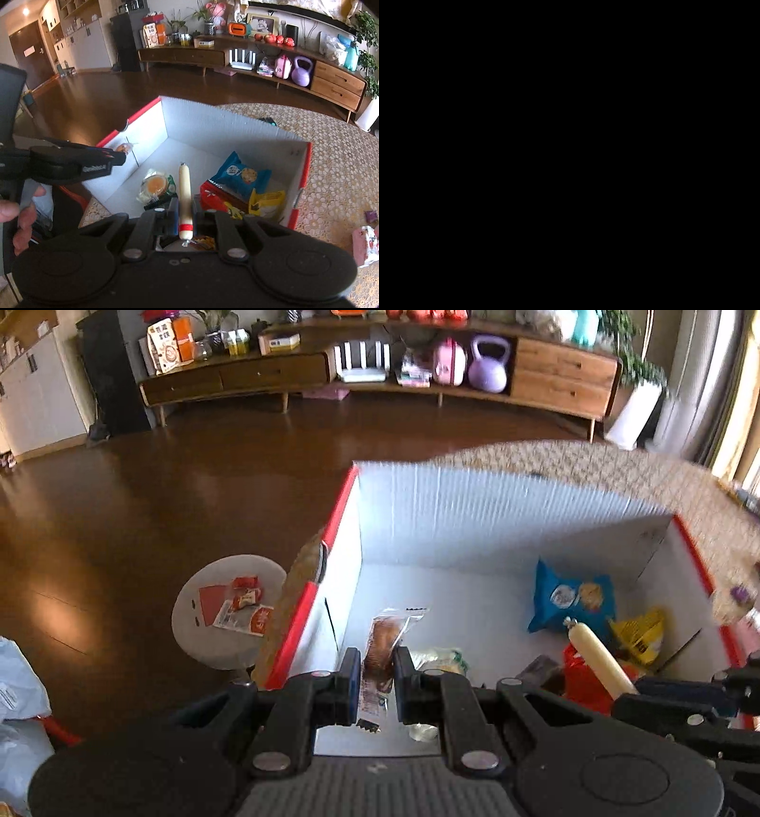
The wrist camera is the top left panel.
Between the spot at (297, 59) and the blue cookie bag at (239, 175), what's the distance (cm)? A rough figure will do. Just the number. 151
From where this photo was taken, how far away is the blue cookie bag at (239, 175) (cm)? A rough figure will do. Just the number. 27
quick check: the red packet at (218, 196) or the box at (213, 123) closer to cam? red packet
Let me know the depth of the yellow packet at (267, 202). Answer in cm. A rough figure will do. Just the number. 21
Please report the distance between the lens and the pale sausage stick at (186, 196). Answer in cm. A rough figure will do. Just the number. 13
